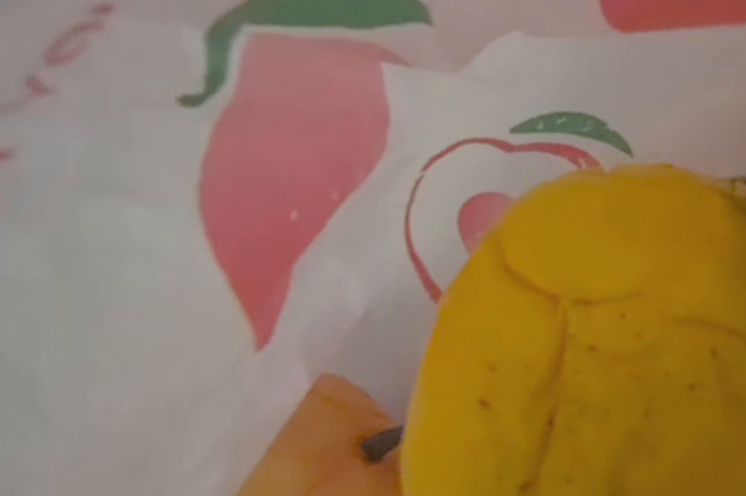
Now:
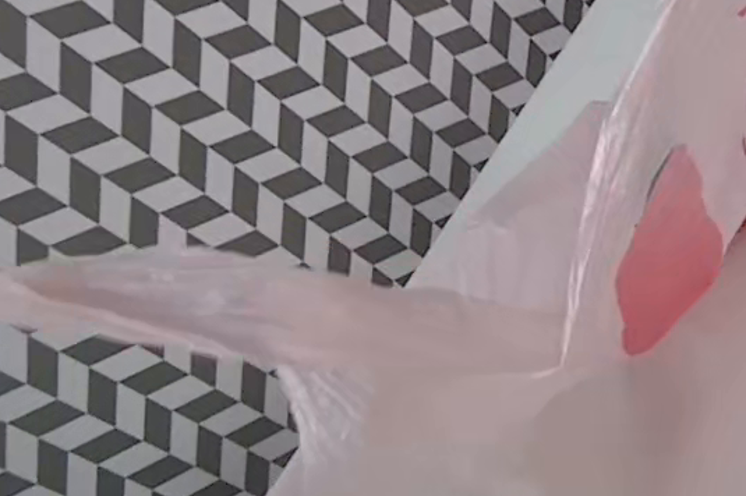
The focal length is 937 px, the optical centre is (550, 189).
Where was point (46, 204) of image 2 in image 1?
out of view
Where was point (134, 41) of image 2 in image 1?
out of view
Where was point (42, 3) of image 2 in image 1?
out of view
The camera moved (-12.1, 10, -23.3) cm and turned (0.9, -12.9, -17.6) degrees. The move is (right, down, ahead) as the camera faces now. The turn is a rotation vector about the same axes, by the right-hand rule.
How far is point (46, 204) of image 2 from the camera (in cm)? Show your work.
Same point in image 1: out of view, so can't triangulate
Depth ≈ 57.7 cm
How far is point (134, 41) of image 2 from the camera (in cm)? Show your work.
Same point in image 1: out of view, so can't triangulate
Depth ≈ 58.4 cm
